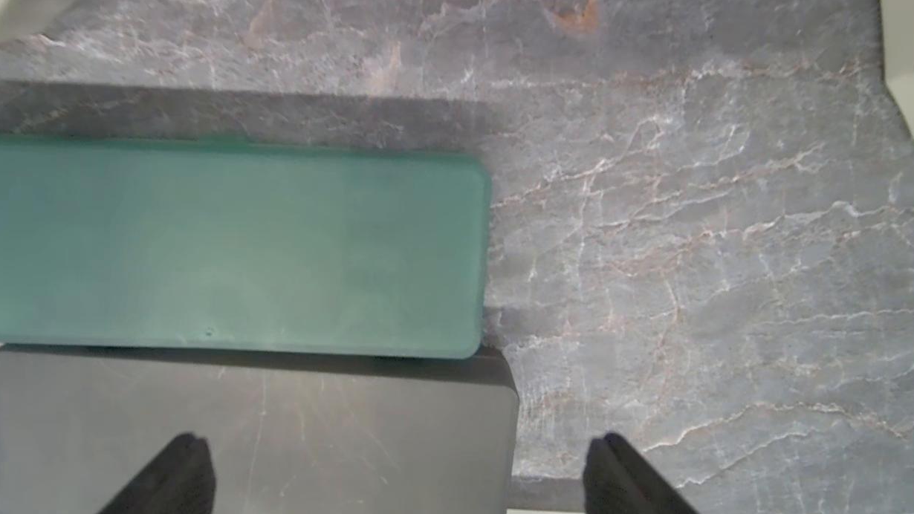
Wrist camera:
Prompt: Determine if the end effector, advanced 30 millimeters along its pointing direction, would still be short of the dark grey pencil case at pixel (354, 427).
Response: yes

Prompt: my fingertips and the dark green pencil case at pixel (209, 251), less than 60 millimeters apart?
Response: no

Prompt: sideways offset the dark grey pencil case at pixel (354, 427) vs gripper
Measure in mm.
Response: left 14 millimeters

